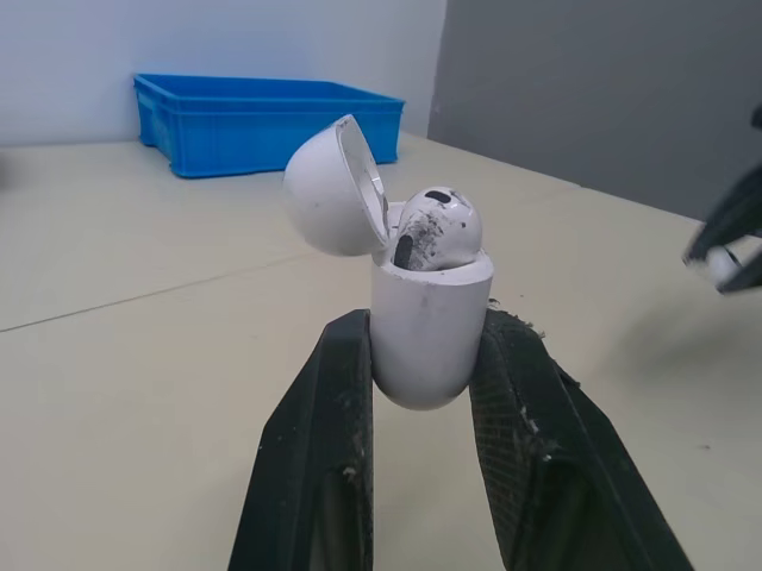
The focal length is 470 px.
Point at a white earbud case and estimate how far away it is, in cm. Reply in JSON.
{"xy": [428, 322], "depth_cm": 7.3}
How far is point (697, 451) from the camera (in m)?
0.210
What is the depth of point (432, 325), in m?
0.073
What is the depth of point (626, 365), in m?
0.263
